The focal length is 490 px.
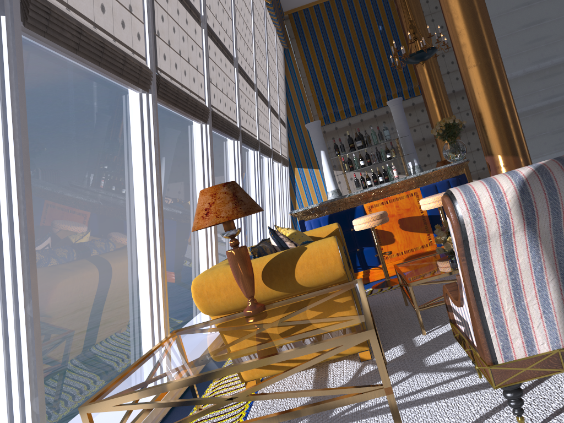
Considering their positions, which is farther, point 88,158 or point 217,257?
point 88,158

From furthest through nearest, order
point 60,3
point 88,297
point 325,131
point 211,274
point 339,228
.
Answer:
point 88,297 > point 325,131 > point 339,228 > point 211,274 > point 60,3

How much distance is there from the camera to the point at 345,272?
118 inches

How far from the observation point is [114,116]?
22.2 m

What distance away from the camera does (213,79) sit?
5.30 meters

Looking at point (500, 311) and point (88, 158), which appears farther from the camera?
point (88, 158)

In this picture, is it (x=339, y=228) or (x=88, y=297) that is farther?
(x=88, y=297)

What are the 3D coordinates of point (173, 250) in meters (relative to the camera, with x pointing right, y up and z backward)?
(-5.39, -1.52, -22.07)

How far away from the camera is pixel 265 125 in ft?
29.1

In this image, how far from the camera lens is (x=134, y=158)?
2.48 meters

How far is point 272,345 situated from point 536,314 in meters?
1.58

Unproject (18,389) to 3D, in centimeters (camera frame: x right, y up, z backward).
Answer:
(-112, -71, -200)

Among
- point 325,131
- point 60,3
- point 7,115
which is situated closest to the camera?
point 7,115

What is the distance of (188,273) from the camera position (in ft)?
73.8

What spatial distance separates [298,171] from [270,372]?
9.45 metres

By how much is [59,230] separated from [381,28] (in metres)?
14.7

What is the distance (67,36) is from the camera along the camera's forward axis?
2366 millimetres

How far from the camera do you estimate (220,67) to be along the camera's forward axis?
559 cm

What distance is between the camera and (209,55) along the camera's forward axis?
5.15 metres

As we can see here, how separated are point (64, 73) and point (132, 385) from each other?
20546 mm

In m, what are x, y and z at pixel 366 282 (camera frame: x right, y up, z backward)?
(0.87, -0.77, -5.71)

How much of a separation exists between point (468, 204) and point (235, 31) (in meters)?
5.48

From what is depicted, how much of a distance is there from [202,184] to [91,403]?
316 centimetres
